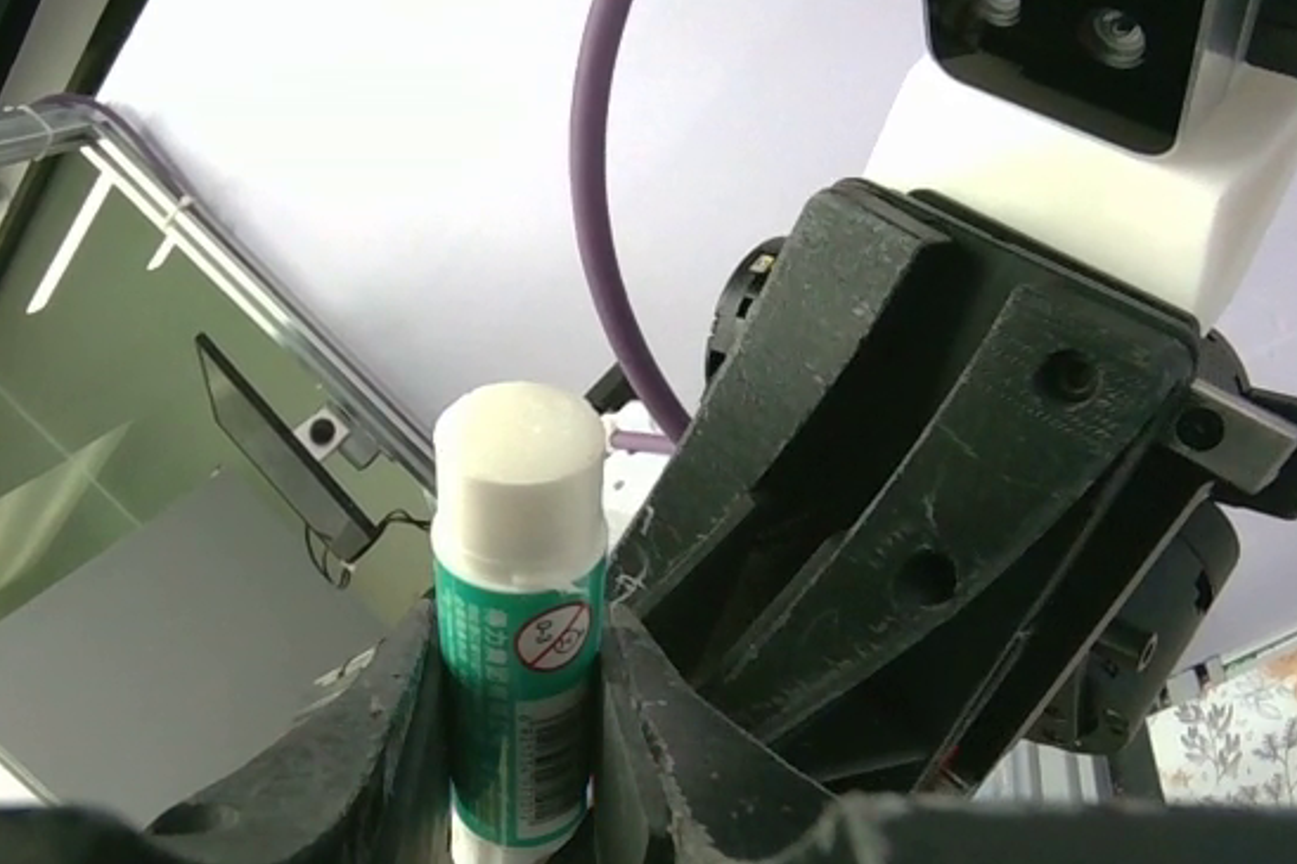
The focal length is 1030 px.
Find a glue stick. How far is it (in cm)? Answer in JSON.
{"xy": [521, 533], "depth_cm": 10.3}
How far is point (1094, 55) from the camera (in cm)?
13.7
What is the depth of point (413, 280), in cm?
87.3
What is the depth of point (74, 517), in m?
3.69
